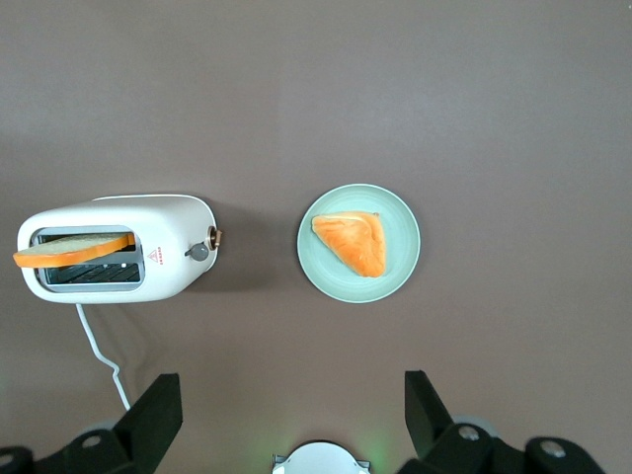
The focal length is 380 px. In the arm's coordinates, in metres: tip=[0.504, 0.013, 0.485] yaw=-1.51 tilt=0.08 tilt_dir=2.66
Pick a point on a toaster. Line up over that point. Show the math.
Toaster: at (176, 232)
Spot straight below the gripper: (328, 212)
Error right in the image ≈ -0.192 m
Error up in the image ≈ -0.003 m
Image right, in the arm's axes = (cos(yaw), sin(yaw)) = (cos(-1.51), sin(-1.51)) = (0.061, -0.998)
Image up, in the arm's axes = (-sin(yaw), cos(yaw)) = (0.998, 0.061)
Move = error right × image right + error up × image up = -0.192 × (0.061, -0.998) + (-0.003) × (0.998, 0.061) = (-0.015, 0.191) m
Goal = tip + move = (0.504, 0.013) + (-0.015, 0.191) = (0.489, 0.204) m
Distance to move = √((-0.015)² + 0.191²) = 0.192 m
Lined up before the move (within 0.02 m)? 0.192 ≥ 0.02, so no
